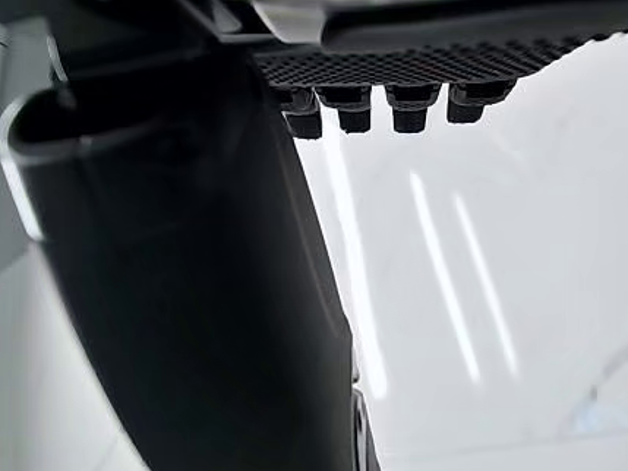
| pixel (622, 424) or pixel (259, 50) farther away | Pixel (622, 424). |
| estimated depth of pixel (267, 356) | 6.2 centimeters. |
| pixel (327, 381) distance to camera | 6.9 centimeters. |
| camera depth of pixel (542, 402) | 55.3 centimeters. |
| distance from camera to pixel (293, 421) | 6.7 centimeters. |
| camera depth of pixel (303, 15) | 5.3 centimeters. |
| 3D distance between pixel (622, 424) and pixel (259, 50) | 62.2 centimeters. |
